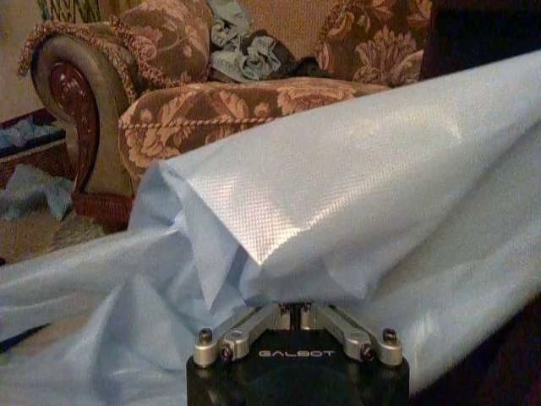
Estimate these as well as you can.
The camera is separated from point 84,70 by 92 cm.
Measured from the camera, the closer of point 99,227 and point 149,81 is point 149,81.
The segment joining point 98,63 and point 149,81 has a length of 16 cm.
Point 291,102 lies at roughly 85 cm from the camera.
Looking through the camera, point 98,63 is about 91 cm away.
Point 337,61 lies at roughly 131 cm from the camera.
